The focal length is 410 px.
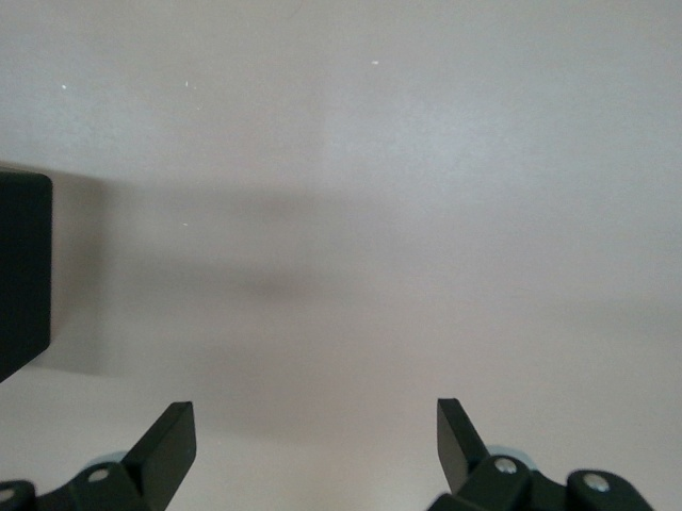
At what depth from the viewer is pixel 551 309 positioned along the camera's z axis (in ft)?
1.579

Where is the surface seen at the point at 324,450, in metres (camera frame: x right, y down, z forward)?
(-0.025, 0.252, 0.534)

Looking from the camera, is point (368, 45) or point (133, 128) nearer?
point (368, 45)

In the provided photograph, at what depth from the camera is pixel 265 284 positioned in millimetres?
491

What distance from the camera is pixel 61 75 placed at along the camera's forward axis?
45.2 centimetres

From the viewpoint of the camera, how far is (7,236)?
41.8cm

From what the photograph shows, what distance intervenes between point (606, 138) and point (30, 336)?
2.264 ft

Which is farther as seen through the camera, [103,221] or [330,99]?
[103,221]

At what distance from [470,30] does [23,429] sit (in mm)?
739

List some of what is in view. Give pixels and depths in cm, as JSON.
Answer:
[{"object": "box", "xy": [20, 277], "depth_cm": 44.7}]

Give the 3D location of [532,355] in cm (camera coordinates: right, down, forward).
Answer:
(22.7, 11.8, 49.4)

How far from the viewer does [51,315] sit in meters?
0.511

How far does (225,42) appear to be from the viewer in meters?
0.438

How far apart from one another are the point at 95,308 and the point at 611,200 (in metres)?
0.620

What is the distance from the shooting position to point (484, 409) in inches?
20.12

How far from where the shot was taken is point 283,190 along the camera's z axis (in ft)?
1.533

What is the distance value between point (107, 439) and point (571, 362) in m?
0.604

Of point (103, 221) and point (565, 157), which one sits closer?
point (565, 157)
